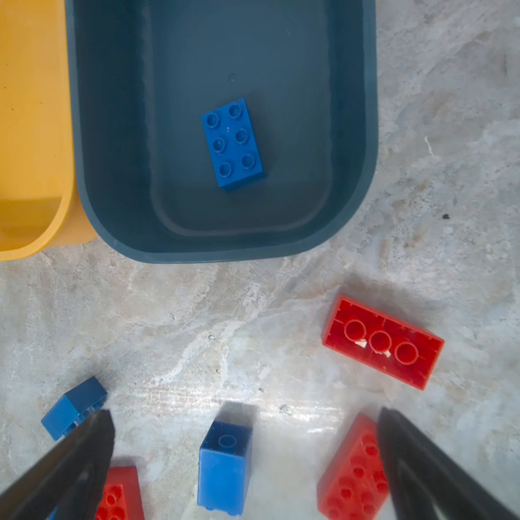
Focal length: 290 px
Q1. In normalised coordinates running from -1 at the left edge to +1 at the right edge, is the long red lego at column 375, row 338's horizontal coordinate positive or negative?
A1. positive

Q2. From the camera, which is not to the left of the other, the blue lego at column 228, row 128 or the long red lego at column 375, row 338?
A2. the long red lego

